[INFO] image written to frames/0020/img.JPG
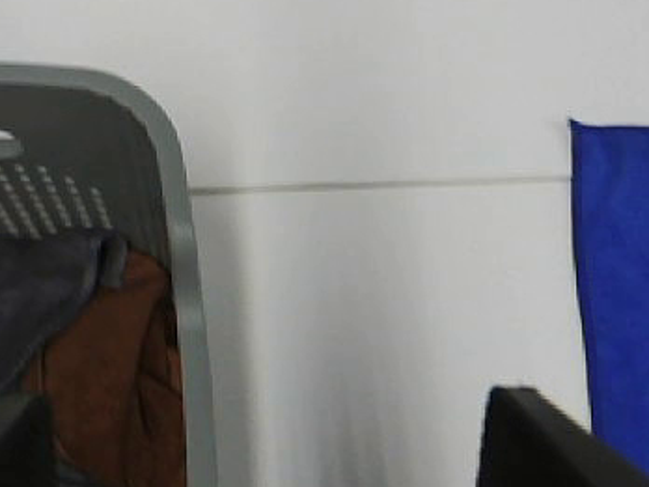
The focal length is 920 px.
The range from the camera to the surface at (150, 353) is 45 cm.
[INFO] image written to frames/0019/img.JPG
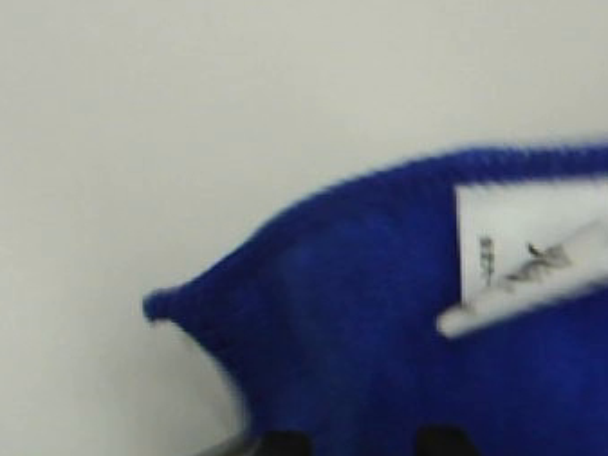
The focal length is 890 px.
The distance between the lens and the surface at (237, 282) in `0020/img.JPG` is 52 cm.
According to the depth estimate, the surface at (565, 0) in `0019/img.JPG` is 22 cm from the camera.
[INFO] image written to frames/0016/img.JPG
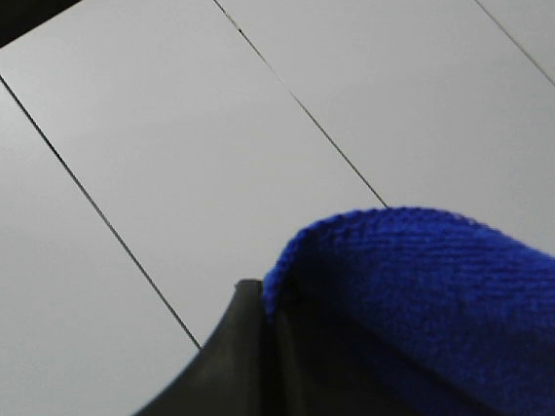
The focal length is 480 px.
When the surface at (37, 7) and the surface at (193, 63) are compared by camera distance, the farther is the surface at (37, 7).
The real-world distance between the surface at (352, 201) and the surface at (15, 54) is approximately 67 cm.
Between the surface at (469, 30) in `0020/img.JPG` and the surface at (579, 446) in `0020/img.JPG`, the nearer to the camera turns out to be the surface at (579, 446) in `0020/img.JPG`.
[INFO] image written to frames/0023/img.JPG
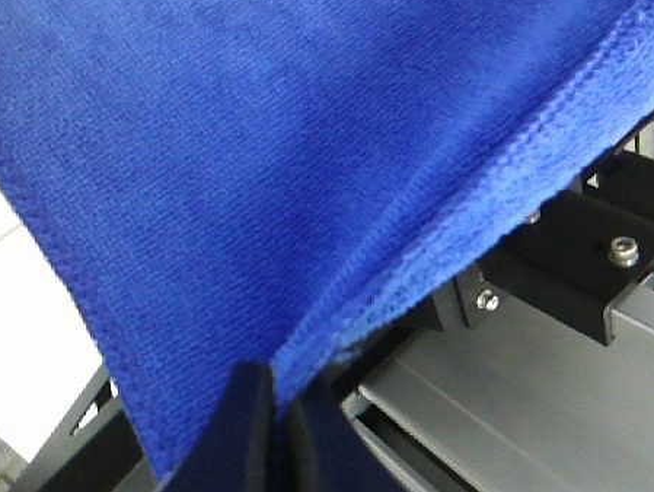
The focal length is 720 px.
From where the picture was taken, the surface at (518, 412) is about 36 cm away.
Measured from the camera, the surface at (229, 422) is 10 cm away.
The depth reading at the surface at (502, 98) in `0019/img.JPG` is 21 cm.
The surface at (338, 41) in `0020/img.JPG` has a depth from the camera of 58 cm.
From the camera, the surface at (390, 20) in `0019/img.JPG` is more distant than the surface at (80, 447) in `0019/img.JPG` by 5 cm.
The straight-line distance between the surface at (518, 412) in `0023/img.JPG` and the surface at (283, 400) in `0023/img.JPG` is 28 cm.
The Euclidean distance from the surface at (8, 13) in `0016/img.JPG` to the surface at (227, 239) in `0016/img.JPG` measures 249 cm.
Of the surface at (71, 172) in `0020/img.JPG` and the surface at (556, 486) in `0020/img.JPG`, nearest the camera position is the surface at (556, 486) in `0020/img.JPG`.
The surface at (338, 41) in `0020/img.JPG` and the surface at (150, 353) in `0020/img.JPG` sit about 24 cm from each other.
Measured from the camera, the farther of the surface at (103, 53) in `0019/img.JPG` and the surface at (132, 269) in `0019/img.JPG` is the surface at (103, 53) in `0019/img.JPG`.
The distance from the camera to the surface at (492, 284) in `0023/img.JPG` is 31 cm.
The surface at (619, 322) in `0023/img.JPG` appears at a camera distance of 26 cm.
